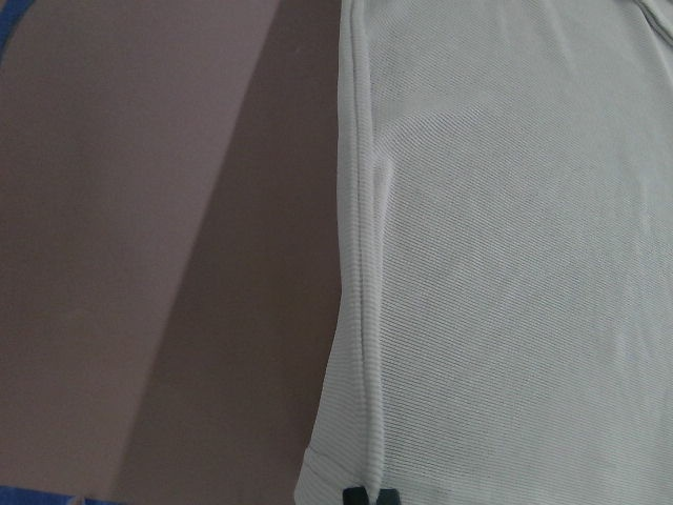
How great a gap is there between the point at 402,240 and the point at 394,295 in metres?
0.032

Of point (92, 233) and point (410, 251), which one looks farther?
point (410, 251)

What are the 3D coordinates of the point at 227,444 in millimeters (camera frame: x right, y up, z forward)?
(-52, -90, 233)

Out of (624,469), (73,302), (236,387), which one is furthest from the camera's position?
(624,469)

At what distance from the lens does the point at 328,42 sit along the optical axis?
0.271 meters

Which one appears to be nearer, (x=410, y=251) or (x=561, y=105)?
(x=410, y=251)

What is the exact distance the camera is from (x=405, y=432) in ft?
0.899

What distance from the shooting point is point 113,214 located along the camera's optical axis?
22.0 cm

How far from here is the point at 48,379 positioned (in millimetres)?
205

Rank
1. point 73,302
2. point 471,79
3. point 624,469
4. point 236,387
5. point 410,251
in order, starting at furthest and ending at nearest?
1. point 624,469
2. point 471,79
3. point 410,251
4. point 236,387
5. point 73,302

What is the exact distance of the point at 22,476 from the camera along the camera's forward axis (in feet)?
0.649

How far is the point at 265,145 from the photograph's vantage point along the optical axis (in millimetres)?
251

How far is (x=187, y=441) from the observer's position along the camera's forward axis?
0.225 m

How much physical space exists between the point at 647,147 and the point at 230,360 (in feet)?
1.163

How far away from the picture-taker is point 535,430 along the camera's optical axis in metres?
0.310

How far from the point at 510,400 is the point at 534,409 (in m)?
0.021

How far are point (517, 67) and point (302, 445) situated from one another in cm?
27.5

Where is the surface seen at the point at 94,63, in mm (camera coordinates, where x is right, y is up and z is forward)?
(-110, 87, 221)

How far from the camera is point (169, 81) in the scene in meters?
0.234

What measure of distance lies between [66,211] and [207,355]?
0.292 feet

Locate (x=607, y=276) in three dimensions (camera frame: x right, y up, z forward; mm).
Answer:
(194, -15, 350)

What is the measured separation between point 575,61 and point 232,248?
28.7 cm
